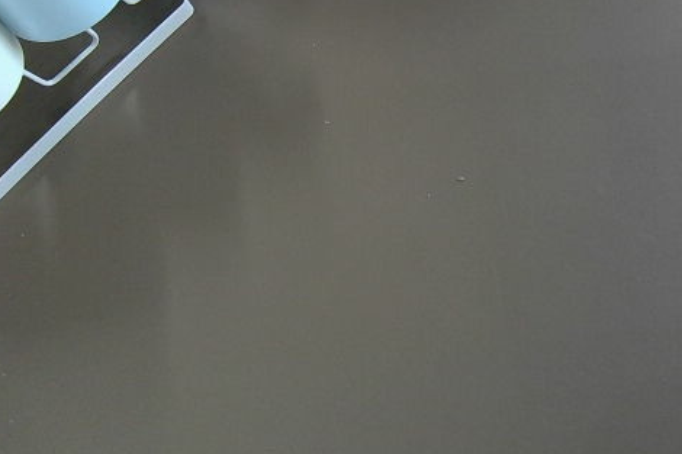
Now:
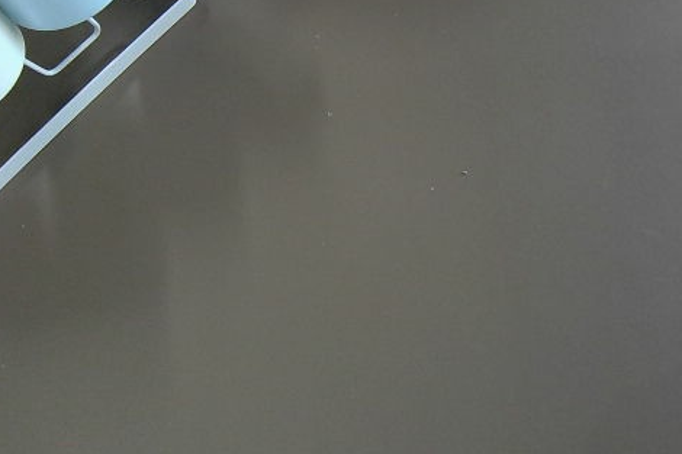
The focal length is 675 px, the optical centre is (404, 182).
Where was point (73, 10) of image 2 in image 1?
[71, 21]
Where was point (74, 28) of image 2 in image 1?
[73, 39]
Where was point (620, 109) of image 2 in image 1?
[615, 114]
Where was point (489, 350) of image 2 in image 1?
[487, 355]
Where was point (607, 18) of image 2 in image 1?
[601, 24]
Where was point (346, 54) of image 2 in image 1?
[342, 62]
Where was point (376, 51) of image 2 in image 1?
[372, 59]
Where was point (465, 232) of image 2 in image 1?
[462, 238]
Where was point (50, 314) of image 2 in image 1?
[49, 323]
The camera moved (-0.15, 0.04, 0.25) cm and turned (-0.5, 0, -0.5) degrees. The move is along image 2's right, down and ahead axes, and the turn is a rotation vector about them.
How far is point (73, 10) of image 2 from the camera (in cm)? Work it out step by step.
Same point in image 1: (71, 21)
Lens distortion: small
Corrected for the turn = (71, 21) rotated by (0.5, 0, 0.5) degrees = (72, 12)
Parallax in y = 12 - 10 = 2 px, too small to triangulate
Estimated depth ≈ 33.2 cm
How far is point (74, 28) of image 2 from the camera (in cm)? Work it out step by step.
Same point in image 1: (73, 39)
Lens distortion: small
Corrected for the turn = (73, 39) rotated by (0.5, 0, 0.5) degrees = (74, 30)
Parallax in y = 30 - 28 = 2 px, too small to triangulate
Estimated depth ≈ 42.1 cm
